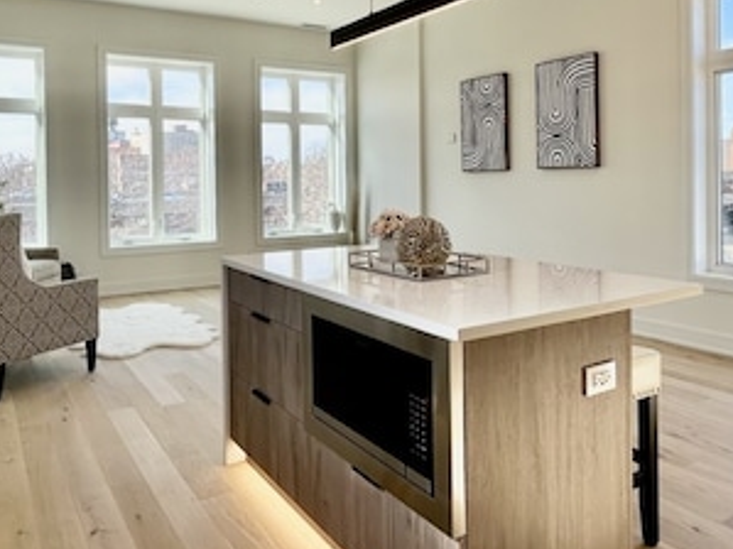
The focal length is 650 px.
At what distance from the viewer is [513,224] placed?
587cm

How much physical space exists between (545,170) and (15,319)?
4.06 meters

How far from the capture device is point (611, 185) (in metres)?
4.95

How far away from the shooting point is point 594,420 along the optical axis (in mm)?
1830

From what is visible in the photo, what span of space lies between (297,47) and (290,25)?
0.27 m

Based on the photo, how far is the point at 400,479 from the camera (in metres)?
1.80

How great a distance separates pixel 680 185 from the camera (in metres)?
4.49

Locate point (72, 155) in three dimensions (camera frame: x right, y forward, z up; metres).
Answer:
(-2.88, 6.18, 1.19)

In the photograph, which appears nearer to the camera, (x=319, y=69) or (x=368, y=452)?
(x=368, y=452)

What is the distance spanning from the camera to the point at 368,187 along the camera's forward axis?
25.5ft

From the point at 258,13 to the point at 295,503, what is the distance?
5594 millimetres

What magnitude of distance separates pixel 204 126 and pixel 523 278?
5579 mm

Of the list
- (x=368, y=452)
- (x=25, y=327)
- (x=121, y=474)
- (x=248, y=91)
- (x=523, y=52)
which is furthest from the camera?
(x=248, y=91)

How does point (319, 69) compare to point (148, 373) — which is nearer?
point (148, 373)

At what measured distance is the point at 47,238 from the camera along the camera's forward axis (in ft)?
20.2

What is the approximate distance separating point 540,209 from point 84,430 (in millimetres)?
3891

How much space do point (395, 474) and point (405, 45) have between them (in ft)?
19.3

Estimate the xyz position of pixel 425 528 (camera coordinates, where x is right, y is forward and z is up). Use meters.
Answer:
(0.14, 1.74, -0.62)

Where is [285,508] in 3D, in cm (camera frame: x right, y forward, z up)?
(-31, 260, -85)

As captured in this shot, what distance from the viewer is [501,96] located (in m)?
5.71

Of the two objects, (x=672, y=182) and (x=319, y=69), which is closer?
(x=672, y=182)

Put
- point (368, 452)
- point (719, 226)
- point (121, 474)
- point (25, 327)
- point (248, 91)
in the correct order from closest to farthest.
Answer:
1. point (368, 452)
2. point (121, 474)
3. point (25, 327)
4. point (719, 226)
5. point (248, 91)

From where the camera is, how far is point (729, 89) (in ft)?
14.2
